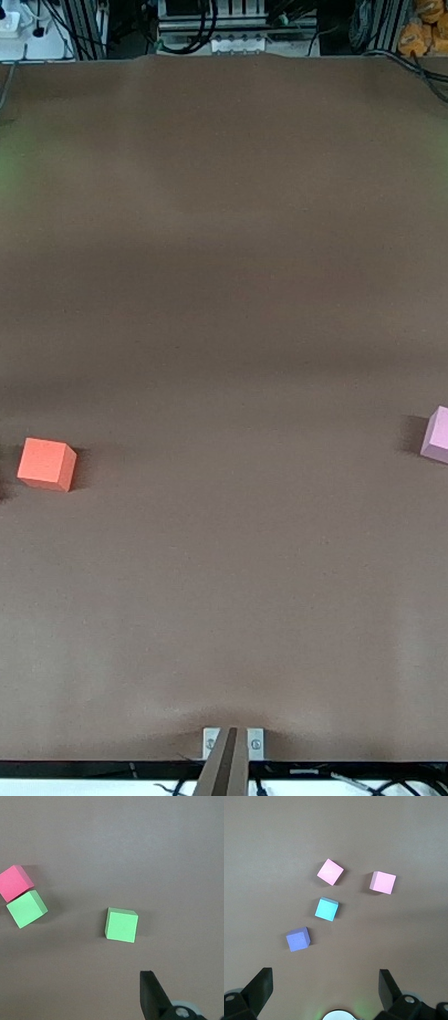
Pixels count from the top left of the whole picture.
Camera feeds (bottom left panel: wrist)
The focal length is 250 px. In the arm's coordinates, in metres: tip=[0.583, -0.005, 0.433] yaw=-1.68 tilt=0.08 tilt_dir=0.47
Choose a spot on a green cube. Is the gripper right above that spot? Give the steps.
Green cube: at (27, 908)
Spot straight below the gripper: (84, 898)
Gap right in the image ~ -0.119 m
Gap up in the image ~ -0.014 m
Image right, in the arm's axes = (cos(yaw), sin(yaw)) = (cos(-1.68), sin(-1.68)) = (-0.109, -0.994)
Image up, in the arm's axes = (-sin(yaw), cos(yaw)) = (0.994, -0.109)
Move = gap right * image right + gap up * image up = -0.119 * (-0.109, -0.994) + (-0.014) * (0.994, -0.109) = (-0.001, 0.120) m
Goal = tip + move = (0.583, -0.005) + (-0.001, 0.120) = (0.582, 0.115) m
Distance to move = sqrt((-0.001)**2 + 0.120**2) = 0.120 m
Lined up (within 0.02 m)? 0.120 >= 0.02, so no
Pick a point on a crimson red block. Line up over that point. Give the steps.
Crimson red block: at (12, 882)
Spot straight below the gripper: (84, 898)
Gap right in the image ~ -0.149 m
Gap up in the image ~ 0.042 m
Image right, in the arm's axes = (cos(yaw), sin(yaw)) = (cos(-1.68), sin(-1.68)) = (-0.109, -0.994)
Image up, in the arm's axes = (-sin(yaw), cos(yaw)) = (0.994, -0.109)
Move = gap right * image right + gap up * image up = -0.149 * (-0.109, -0.994) + 0.042 * (0.994, -0.109) = (0.058, 0.144) m
Goal = tip + move = (0.583, -0.005) + (0.058, 0.144) = (0.641, 0.139) m
Distance to move = sqrt(0.058**2 + 0.144**2) = 0.155 m
Already lined up (within 0.02 m)? 0.155 >= 0.02, so no
